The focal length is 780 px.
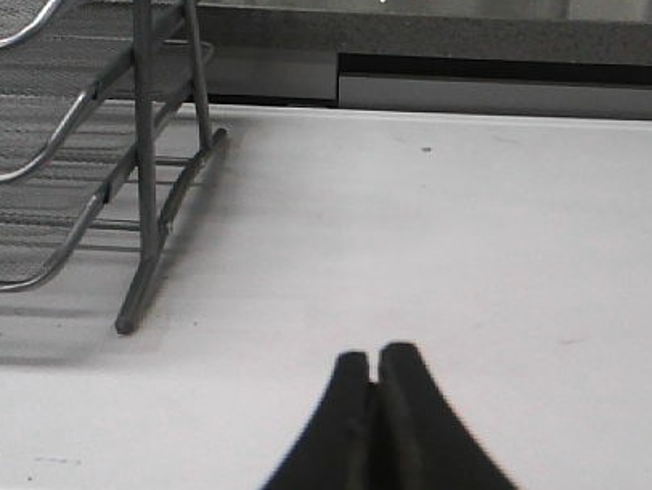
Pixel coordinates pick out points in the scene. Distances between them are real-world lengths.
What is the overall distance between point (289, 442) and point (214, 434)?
35mm

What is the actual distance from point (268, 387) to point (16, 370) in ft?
0.418

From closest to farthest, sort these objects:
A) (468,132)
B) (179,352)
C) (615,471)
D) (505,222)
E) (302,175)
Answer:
(615,471) < (179,352) < (505,222) < (302,175) < (468,132)

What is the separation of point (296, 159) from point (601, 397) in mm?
335

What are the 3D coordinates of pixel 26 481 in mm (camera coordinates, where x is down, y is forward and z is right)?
(99, 352, -126)

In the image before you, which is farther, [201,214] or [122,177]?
[201,214]

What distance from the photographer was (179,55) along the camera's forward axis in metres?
0.593

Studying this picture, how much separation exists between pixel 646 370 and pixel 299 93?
42.2cm

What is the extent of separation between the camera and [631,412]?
0.374 m

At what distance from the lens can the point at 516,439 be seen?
0.362 metres

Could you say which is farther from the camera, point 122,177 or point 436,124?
point 436,124

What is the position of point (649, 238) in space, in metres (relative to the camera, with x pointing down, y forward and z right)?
(-0.004, 0.519, 0.218)

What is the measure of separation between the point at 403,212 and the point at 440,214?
2.6 centimetres

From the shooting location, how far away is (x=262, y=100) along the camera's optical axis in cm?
72.6

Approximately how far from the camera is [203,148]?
60.1 centimetres

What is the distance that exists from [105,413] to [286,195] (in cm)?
24.4

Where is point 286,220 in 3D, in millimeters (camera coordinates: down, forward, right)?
(-17, 551, -27)

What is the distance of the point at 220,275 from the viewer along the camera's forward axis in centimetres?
48.8

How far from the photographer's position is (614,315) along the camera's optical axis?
0.442 m

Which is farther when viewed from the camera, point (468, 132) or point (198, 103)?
point (468, 132)

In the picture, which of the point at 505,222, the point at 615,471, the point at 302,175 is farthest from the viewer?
the point at 302,175

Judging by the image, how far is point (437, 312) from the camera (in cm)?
45.0

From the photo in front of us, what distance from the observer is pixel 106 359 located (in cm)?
41.9
